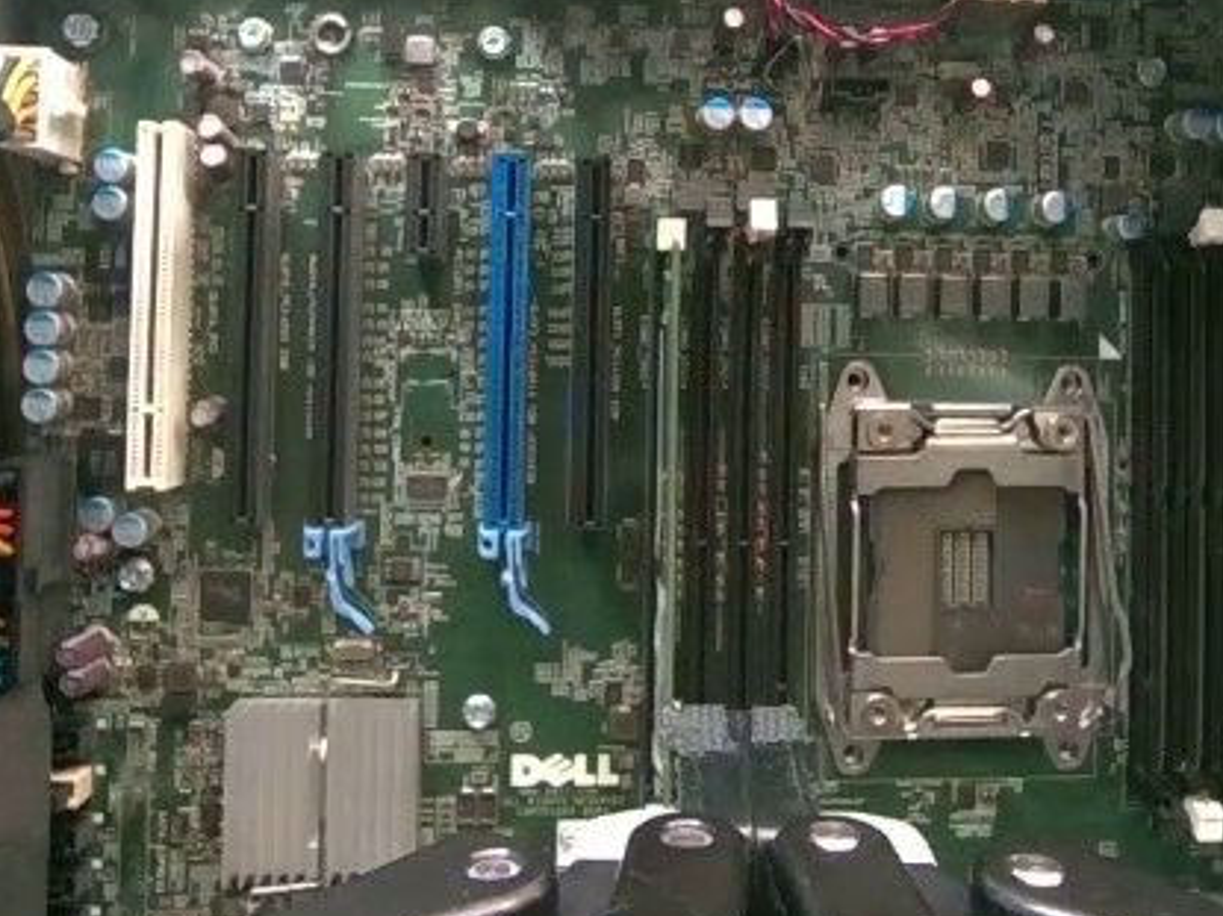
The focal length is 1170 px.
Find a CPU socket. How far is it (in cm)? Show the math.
Position in the image: (965, 590)
Endpoints: (965, 403), (969, 736)
Size in the image = √((969 − 965)² + (736 − 403)²) = 333 px
True size ≈ 8.3 cm
Depth = focal length × true size ÷ size in the image = 1170 × 8.3 ÷ 333 = 29.2 cm
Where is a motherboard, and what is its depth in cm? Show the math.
Position in the image: (584, 399)
Endpoints: (80, 482), (1152, 440)
Size in the image = √((1152 − 80)² + (482 − 440)²) = 1073 px
True size ≈ 26.6 cm
Depth = focal length × true size ÷ size in the image = 1170 × 26.6 ÷ 1073 = 29.0 cm
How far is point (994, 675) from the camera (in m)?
0.290
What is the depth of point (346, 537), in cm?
27.0
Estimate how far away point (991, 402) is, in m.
0.297
